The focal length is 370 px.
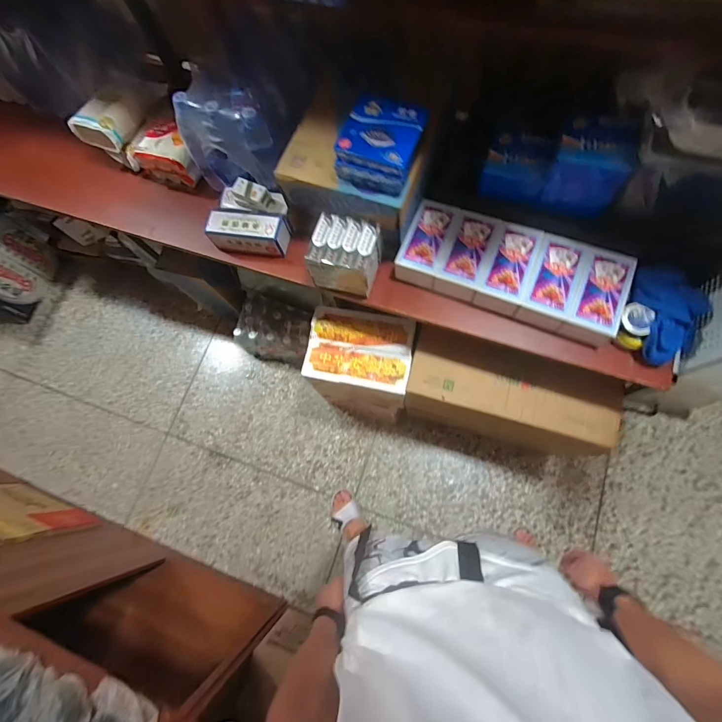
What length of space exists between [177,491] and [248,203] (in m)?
1.208

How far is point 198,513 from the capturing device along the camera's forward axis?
1.483 metres

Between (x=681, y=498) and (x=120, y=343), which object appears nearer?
(x=681, y=498)

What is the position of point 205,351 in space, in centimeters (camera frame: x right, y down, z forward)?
(-70.3, -4.1, 166.7)

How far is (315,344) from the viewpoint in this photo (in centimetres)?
110.2

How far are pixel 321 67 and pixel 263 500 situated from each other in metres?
1.428

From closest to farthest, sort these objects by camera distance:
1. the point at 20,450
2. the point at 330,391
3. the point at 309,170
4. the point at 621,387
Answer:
the point at 309,170
the point at 621,387
the point at 330,391
the point at 20,450

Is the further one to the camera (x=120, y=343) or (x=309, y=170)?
(x=120, y=343)

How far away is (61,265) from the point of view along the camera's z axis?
165.4 centimetres

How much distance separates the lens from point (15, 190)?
120.8cm

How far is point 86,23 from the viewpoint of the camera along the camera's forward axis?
3.255ft

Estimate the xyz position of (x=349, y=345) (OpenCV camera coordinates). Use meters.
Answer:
(-0.033, -0.045, 1.089)

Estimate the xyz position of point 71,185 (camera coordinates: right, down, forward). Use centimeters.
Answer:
(-95.9, -58.0, 121.8)

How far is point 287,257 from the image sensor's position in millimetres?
1002

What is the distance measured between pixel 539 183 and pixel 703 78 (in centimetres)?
26.6

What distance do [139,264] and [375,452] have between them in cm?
126.6

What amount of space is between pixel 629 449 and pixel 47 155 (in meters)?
2.364

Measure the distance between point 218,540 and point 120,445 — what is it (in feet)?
1.941

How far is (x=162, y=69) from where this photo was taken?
46.02 inches

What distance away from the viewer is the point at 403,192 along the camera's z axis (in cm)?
75.0

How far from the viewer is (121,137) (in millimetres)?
982

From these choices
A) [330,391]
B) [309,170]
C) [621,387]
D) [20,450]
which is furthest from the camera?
[20,450]

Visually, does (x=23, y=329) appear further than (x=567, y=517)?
Yes
